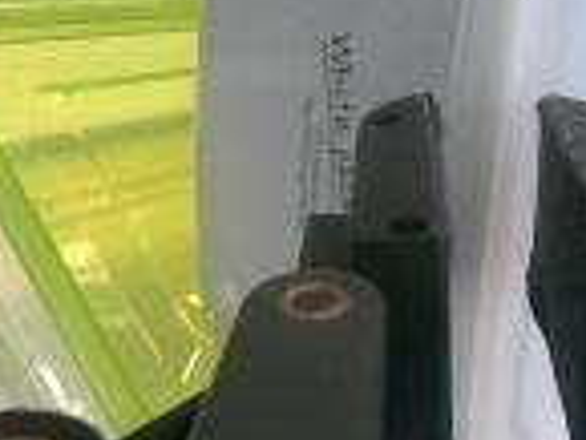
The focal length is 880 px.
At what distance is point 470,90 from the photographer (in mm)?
103

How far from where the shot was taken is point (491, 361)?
0.351ft

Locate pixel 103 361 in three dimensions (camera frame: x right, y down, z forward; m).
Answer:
(-0.031, 0.023, 0.153)

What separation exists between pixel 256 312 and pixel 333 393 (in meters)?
0.013

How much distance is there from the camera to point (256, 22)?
0.148 metres

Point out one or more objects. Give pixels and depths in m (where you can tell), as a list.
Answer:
- green-lidded container (78,151)
- lip (491,143): 0.102 m

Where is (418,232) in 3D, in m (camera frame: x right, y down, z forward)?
(0.012, 0.001, 0.082)

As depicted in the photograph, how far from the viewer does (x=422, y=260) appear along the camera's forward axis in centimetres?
7.8

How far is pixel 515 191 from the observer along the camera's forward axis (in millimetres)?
105

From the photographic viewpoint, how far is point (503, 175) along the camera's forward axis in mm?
104

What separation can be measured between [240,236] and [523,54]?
0.073 m

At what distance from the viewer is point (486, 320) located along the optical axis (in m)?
0.106

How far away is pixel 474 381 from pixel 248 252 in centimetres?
6.2

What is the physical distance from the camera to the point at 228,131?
157 mm
